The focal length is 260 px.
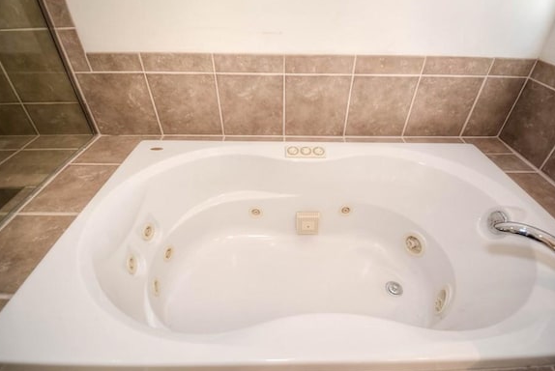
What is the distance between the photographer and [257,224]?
1.26 metres

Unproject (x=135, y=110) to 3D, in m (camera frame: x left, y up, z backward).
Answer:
(0.61, 0.32, -1.16)

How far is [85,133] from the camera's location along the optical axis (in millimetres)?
1231

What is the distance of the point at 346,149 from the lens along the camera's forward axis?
110 centimetres

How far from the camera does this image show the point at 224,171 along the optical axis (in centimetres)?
115

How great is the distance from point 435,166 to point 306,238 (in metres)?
0.63

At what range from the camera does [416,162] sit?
1.07 metres

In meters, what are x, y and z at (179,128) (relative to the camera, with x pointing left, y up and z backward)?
(0.44, 0.26, -1.20)

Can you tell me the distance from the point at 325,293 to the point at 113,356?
76cm

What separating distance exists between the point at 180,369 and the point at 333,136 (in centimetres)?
99

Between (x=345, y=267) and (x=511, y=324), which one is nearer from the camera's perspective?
(x=511, y=324)

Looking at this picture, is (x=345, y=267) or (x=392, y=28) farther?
(x=345, y=267)

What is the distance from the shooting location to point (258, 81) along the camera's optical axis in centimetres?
106

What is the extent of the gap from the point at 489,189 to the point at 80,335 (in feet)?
4.16

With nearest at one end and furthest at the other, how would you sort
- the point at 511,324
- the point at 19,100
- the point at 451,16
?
the point at 511,324 < the point at 451,16 < the point at 19,100

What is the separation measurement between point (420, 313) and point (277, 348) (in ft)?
2.40

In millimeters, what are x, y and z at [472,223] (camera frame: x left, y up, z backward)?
(-720, -141, -940)

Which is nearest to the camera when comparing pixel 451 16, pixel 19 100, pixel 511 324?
pixel 511 324

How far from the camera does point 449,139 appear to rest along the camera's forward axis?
1.17 meters

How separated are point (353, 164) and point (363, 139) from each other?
0.48 ft

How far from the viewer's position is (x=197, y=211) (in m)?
1.17

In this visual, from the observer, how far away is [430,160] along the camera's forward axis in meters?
1.06

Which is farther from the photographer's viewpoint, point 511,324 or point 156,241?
point 156,241
